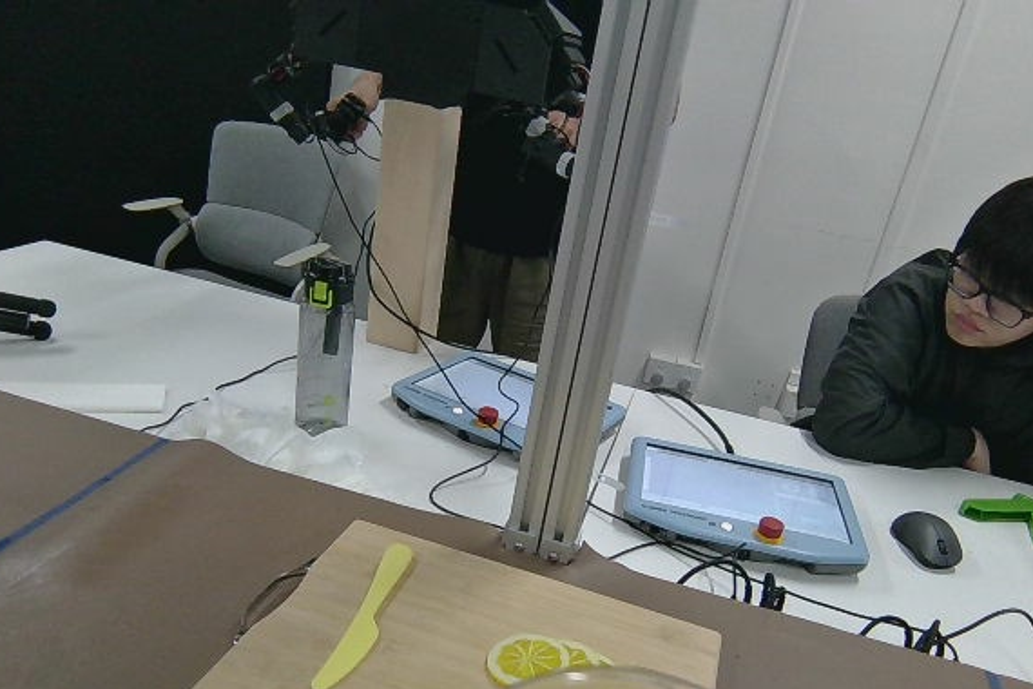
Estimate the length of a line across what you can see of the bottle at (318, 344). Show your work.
Physical size ≈ 6.7 cm
Edges: (298, 344), (352, 346)
Size in the image = sqrt((352 - 298)^2 + (346 - 344)^2) = 54 px
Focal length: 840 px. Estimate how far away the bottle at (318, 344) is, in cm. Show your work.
Depth = focal length * physical size / size in the image = 840 * 6.7 / 54 = 104.2 cm
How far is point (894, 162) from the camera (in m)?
2.307
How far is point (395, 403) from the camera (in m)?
1.238
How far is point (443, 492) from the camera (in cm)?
103.8
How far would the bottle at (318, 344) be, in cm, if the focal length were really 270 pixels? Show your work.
Depth = focal length * physical size / size in the image = 270 * 6.7 / 54 = 33.5 cm
